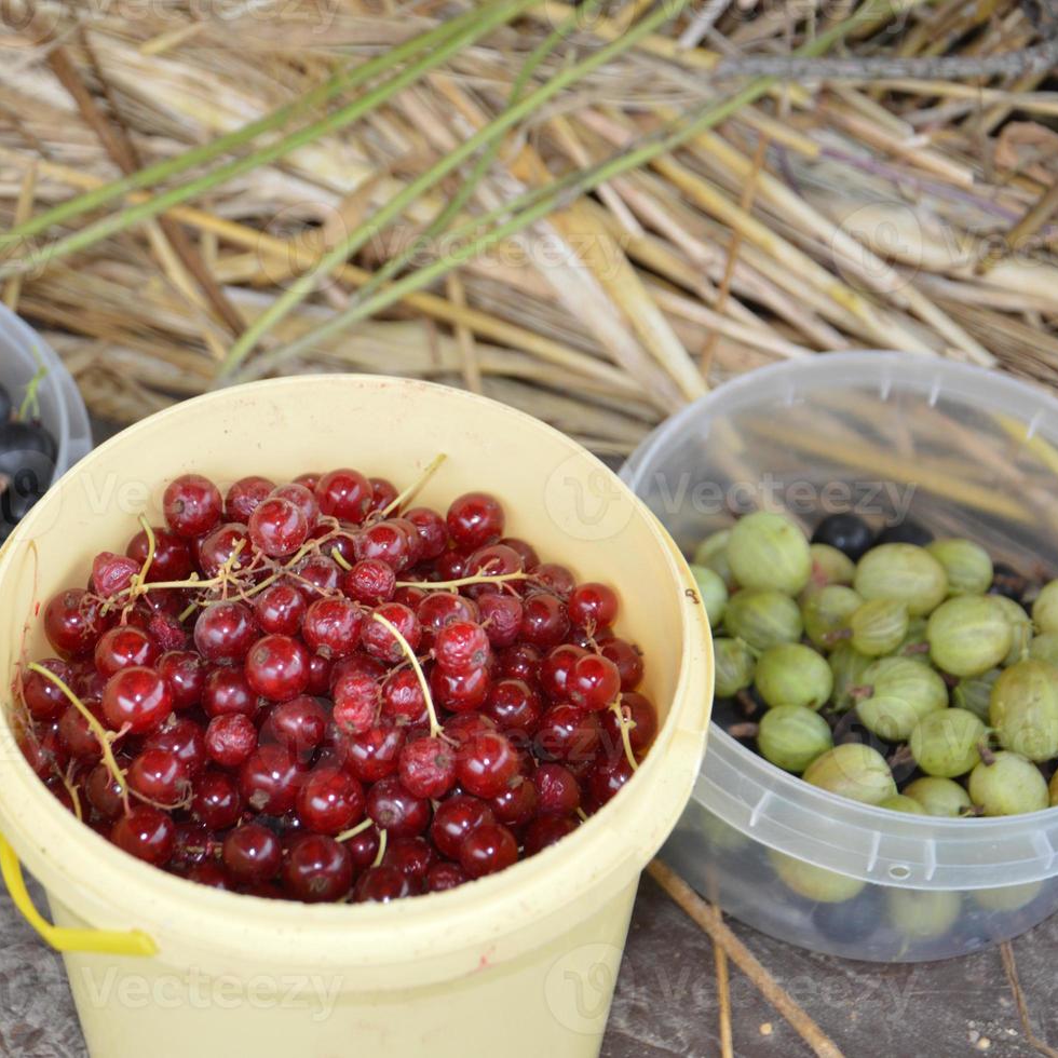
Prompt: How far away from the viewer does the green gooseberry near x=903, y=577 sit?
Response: Around 40.4cm.

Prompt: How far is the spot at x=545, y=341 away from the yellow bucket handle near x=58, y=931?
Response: Around 23.8cm.

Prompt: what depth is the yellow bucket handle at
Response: Around 29.7cm.

